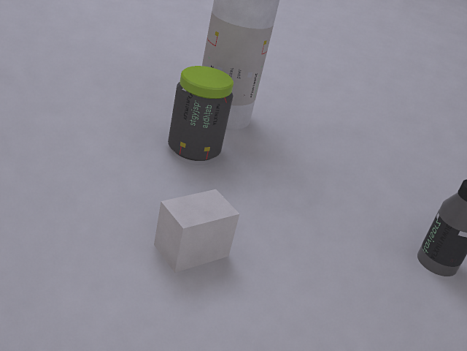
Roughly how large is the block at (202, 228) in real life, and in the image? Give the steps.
Physical span ~ 8.6 cm
Edge pixels: (155, 239), (237, 221)
Apparent span = sqrt((237 - 155)**2 + (239 - 221)**2) = 84 px
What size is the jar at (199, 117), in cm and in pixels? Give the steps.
Physical span ~ 12.1 cm
Edge pixels: (193, 160), (208, 67)
Apparent span = sqrt((208 - 193)**2 + (160 - 67)**2) = 94 px
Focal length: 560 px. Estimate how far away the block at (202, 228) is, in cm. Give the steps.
Depth = focal length * physical span / apparent span = 560 * 8.6 / 84 = 57.3 cm
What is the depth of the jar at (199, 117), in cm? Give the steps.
Depth = focal length * physical span / apparent span = 560 * 12.1 / 94 = 72.1 cm
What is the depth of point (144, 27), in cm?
110.8
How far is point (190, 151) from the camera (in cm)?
71.4
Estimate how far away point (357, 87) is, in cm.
106.8
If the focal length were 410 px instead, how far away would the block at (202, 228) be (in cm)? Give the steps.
Depth = focal length * physical span / apparent span = 410 * 8.6 / 84 = 42.0 cm
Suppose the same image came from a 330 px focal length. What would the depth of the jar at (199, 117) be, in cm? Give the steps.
Depth = focal length * physical span / apparent span = 330 * 12.1 / 94 = 42.5 cm
